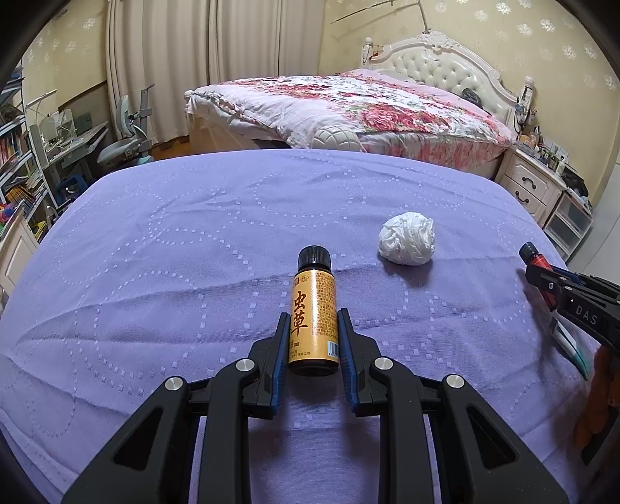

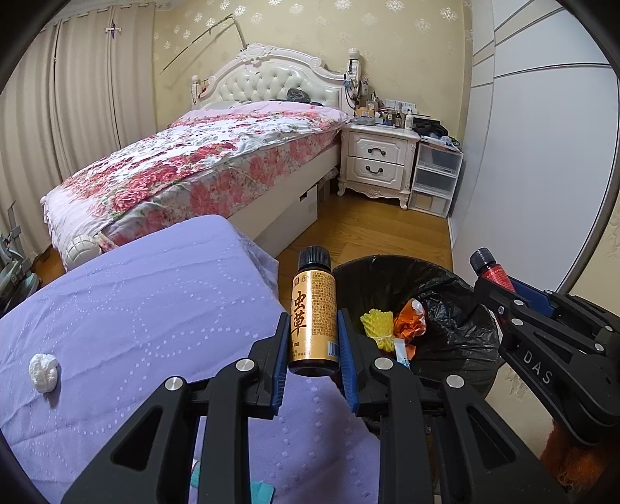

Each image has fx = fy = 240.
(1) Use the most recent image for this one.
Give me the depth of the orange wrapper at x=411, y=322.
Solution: 0.349 m.
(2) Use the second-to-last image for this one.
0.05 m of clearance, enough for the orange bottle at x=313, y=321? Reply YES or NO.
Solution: YES.
